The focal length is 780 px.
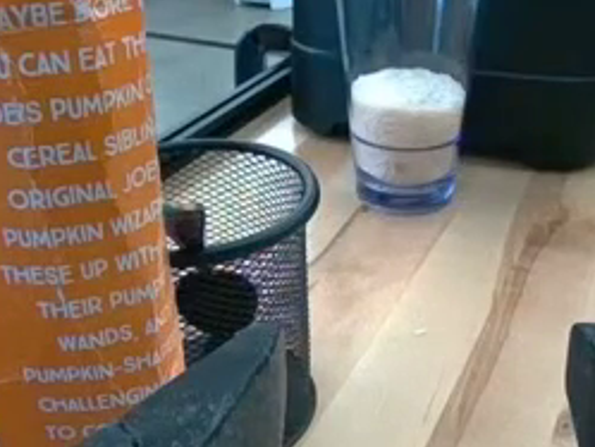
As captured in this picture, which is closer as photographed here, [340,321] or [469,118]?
[340,321]

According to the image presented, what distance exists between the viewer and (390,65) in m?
0.416

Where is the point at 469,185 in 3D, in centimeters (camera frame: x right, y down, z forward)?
(10.9, -2.4, 48.3)

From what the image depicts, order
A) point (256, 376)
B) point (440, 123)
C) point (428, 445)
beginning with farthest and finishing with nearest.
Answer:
point (440, 123) > point (428, 445) > point (256, 376)

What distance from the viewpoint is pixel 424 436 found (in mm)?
300

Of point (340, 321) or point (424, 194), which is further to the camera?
point (424, 194)

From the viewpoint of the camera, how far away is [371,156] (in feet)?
1.474

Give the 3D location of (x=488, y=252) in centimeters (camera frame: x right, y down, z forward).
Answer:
(10.4, 1.6, 41.3)

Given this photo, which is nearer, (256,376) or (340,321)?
(256,376)

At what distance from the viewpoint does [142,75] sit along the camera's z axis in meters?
0.110

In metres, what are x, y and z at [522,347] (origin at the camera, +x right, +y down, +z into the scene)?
(0.102, 0.056, 0.342)

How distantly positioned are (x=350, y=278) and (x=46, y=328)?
11.36 inches

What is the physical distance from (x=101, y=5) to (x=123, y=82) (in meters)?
0.011

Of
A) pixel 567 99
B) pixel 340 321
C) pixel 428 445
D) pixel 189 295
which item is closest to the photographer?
pixel 189 295

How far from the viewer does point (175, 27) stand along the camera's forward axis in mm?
3916

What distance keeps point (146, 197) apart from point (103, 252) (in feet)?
0.033

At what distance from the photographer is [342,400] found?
32.1cm

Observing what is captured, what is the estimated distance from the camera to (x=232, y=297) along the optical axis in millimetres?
255

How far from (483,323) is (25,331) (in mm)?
273

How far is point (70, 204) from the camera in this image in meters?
0.110

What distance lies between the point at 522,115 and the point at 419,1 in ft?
0.451

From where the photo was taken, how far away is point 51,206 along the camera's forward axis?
0.109 metres
